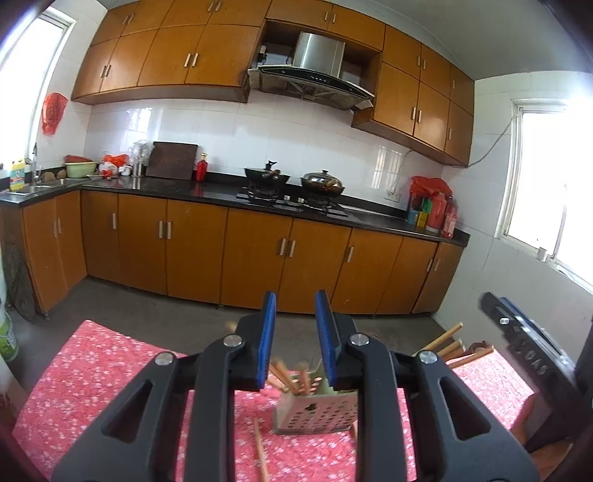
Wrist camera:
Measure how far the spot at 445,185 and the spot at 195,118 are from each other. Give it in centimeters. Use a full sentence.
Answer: Measured point to point, the spot at 445,185 and the spot at 195,118 are 222.4 cm apart.
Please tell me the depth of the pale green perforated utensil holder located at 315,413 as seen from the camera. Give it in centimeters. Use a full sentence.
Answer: The distance between the lens and the pale green perforated utensil holder located at 315,413 is 23.0 cm.
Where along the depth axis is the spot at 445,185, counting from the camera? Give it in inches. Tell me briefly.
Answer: The depth of the spot at 445,185 is 68.5 in.
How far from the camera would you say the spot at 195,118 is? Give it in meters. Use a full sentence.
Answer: Along the camera's viewing axis, the spot at 195,118 is 1.459 m out.
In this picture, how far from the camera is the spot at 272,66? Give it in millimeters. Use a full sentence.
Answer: The spot at 272,66 lies at roughly 1047 mm from the camera.
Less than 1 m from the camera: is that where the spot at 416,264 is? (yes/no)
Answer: No
